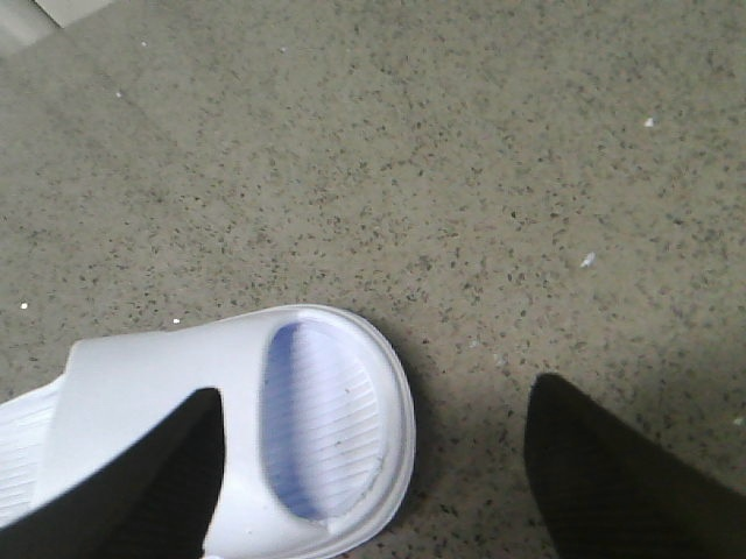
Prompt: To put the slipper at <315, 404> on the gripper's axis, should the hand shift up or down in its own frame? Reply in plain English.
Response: It's down in the gripper's frame.

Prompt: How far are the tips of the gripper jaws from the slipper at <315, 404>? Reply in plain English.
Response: Around 102 mm to the slipper at <315, 404>.

